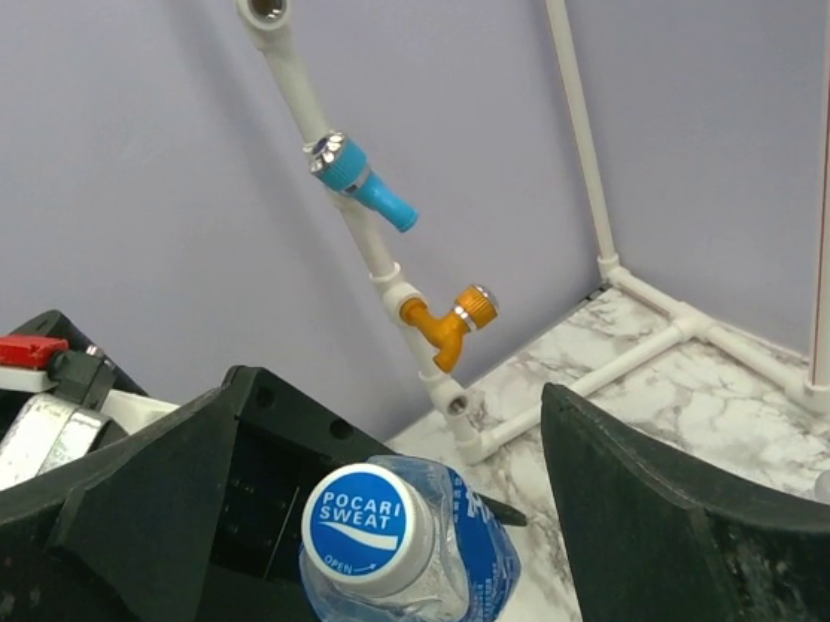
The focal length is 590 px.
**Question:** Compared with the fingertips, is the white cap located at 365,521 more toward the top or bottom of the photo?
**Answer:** bottom

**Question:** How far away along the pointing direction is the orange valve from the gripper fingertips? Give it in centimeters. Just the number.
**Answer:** 27.1

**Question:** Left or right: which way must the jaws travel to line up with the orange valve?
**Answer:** right

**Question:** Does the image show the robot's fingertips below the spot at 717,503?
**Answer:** no

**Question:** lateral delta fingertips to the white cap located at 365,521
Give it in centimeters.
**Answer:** 0.5 to the left

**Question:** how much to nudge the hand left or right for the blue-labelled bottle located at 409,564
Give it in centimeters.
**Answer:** 0.6 to the right

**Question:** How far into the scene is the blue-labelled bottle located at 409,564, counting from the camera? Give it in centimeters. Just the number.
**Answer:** 14.1

